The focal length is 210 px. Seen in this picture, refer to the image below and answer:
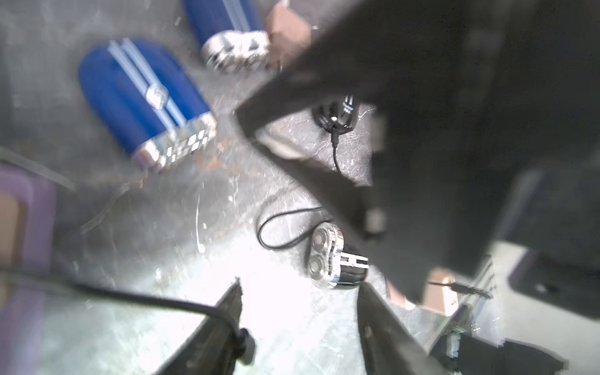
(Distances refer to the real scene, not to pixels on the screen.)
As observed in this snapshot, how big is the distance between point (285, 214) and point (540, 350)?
38.8 cm

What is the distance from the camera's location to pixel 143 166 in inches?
4.95

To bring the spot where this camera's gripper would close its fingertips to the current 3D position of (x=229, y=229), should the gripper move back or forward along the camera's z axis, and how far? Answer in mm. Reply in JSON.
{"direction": "forward", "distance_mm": 74}

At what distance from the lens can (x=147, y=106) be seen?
117 mm

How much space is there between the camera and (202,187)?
0.160m

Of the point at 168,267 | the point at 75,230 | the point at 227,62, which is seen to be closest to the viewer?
the point at 75,230

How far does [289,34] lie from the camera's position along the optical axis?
19.1cm

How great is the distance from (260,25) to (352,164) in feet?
0.562

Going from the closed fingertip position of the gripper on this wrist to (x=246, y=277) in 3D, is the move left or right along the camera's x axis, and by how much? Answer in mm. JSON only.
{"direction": "left", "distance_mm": 44}

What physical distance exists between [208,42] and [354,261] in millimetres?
213

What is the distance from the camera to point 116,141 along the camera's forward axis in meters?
0.133

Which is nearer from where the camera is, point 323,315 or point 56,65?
point 56,65

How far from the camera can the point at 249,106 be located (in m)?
0.075

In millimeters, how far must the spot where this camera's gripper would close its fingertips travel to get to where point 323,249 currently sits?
102

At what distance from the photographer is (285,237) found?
19.8 centimetres

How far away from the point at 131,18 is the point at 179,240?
146 mm

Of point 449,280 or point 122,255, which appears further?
point 449,280

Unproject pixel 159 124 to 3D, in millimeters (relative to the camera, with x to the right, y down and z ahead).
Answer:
(-80, -29, 120)

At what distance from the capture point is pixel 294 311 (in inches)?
7.77

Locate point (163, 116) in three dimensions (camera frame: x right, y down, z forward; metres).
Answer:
(-0.078, -0.034, 0.121)

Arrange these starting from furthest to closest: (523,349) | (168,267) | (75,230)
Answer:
(523,349) → (168,267) → (75,230)

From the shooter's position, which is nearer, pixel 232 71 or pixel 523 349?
pixel 232 71

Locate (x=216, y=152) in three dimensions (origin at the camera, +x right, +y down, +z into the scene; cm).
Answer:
(-6.6, -2.0, 16.8)

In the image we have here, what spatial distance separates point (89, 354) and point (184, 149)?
0.392 feet

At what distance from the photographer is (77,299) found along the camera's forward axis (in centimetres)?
11.6

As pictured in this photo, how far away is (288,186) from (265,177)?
26mm

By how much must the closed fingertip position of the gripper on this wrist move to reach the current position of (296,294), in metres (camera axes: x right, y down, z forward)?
(-0.002, 0.053, 0.105)
